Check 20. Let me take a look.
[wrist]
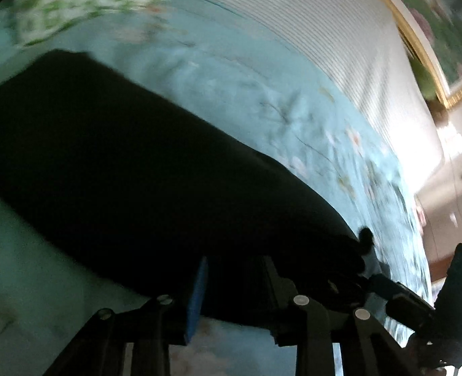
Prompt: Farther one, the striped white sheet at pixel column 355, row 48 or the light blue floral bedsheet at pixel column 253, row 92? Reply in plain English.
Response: The striped white sheet lies farther out.

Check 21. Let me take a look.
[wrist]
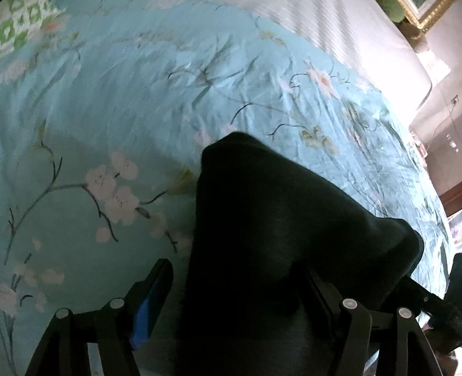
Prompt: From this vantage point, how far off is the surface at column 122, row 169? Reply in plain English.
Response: The surface at column 122, row 169 sits about 14.2 centimetres away.

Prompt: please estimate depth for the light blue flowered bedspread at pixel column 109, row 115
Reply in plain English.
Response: Approximately 15.7 centimetres.

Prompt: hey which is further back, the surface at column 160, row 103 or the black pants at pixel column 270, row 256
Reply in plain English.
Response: The surface at column 160, row 103 is further away.

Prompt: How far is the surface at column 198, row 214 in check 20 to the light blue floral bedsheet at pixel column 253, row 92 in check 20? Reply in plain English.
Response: Straight line: 24.5 centimetres.

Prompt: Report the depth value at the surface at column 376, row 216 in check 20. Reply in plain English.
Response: Approximately 39.2 centimetres.

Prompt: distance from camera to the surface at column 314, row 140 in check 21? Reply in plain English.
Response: Estimated at 26.7 centimetres.

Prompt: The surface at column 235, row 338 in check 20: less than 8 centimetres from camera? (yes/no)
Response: no

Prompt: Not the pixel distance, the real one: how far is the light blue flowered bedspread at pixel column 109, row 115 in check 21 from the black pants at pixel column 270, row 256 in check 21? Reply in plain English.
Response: It comes to 17.5 centimetres.

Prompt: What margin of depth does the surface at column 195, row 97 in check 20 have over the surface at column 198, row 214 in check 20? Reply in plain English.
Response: It's 9.5 centimetres farther away.

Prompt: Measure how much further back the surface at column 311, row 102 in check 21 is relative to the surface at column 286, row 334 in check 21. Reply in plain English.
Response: About 24.3 centimetres.

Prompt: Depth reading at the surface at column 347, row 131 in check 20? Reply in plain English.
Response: I'd estimate 47.3 centimetres.

